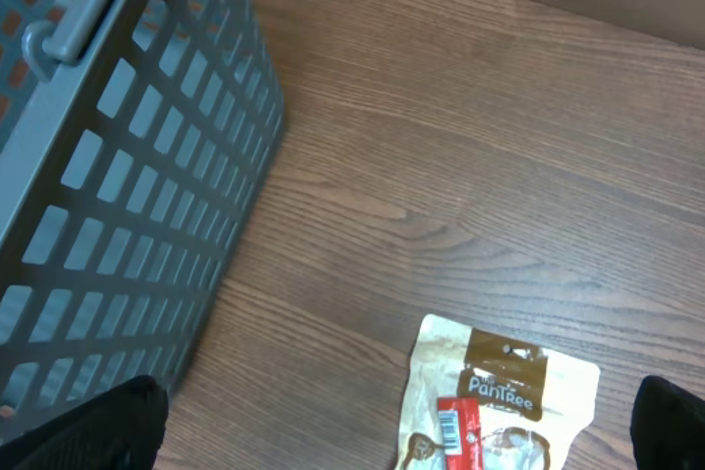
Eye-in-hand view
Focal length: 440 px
Prompt: how far left or right do the fingers have to go to be in line with the grey lattice basket @ column 98, row 238
Response: The side offset from the fingertips to the grey lattice basket @ column 98, row 238 works out to 144 millimeters left.

Prompt: Distance from the jaw tips to the grey lattice basket @ column 98, row 238 along the approach axis?
Response: Looking down the gripper's axis, the fingertips are behind the grey lattice basket @ column 98, row 238 by 123 millimeters.

